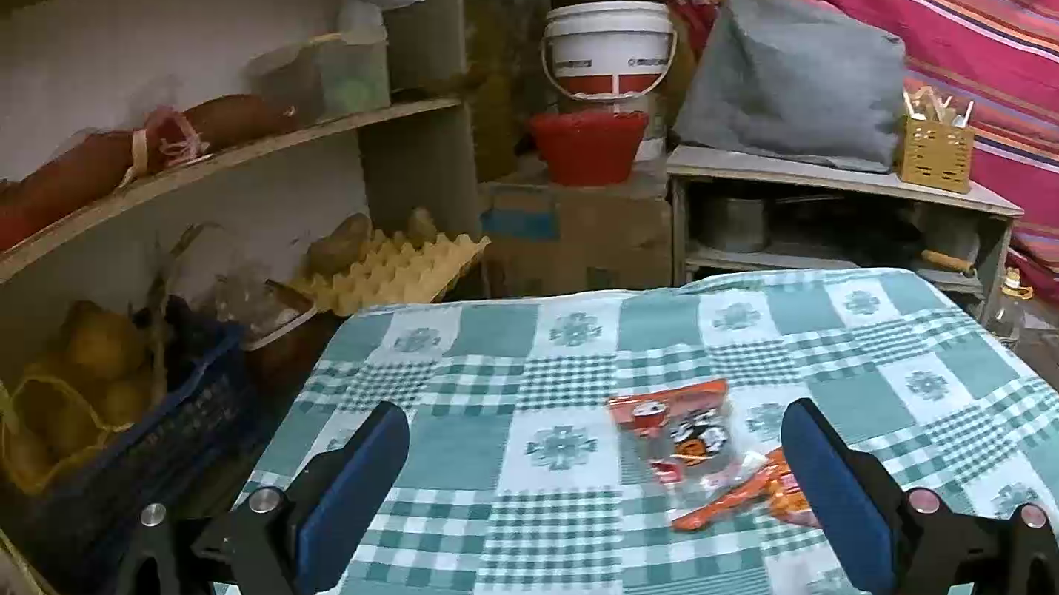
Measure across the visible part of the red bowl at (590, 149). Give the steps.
Actual size ≈ 18.5 cm
Opposite edges: (539, 150), (638, 146)
Size in the image = sqrt((638 - 539)^2 + (150 - 146)^2) = 99 px
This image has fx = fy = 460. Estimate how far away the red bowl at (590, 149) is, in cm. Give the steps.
Distance from the camera = focal length * actual size / size in the image = 460 * 18.5 / 99 = 86.0 cm
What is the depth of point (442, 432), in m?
0.317
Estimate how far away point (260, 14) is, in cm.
49.3
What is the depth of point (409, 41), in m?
0.688
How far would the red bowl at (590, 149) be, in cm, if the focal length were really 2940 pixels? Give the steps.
Distance from the camera = focal length * actual size / size in the image = 2940 * 18.5 / 99 = 549.4 cm
